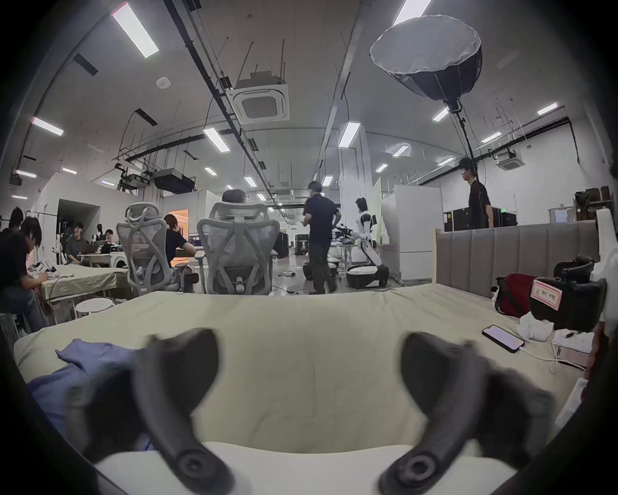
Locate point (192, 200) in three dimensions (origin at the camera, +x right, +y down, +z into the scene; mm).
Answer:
(-4466, -1831, 5940)

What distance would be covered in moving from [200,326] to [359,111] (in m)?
6.463

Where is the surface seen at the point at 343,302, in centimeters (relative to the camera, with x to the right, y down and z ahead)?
(16.8, 26.8, 87.2)

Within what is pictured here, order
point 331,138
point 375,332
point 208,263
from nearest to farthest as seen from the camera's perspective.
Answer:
point 375,332, point 208,263, point 331,138

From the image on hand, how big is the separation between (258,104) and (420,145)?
6956 millimetres

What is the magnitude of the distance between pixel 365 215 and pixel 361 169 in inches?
144.52

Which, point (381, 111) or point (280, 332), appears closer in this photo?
point (280, 332)

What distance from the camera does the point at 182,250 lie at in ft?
5.098

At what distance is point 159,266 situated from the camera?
1.185 meters

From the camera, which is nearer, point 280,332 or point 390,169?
point 280,332

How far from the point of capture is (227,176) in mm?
6991

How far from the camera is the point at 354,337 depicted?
519 mm

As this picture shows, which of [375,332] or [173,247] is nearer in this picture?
[375,332]

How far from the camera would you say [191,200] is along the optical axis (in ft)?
19.464

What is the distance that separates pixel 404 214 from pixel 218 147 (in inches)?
178.99

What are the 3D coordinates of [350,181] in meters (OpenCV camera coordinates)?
(1.386, -2.243, 5.847)

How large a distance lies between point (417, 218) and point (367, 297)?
2616mm

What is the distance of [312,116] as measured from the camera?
4.889 metres

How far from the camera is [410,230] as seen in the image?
2.869m

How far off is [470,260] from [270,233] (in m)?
1.173

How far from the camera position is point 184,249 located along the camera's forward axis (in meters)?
1.538

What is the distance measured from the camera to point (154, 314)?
593mm

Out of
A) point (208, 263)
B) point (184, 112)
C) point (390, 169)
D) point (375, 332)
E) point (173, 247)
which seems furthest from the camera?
point (390, 169)
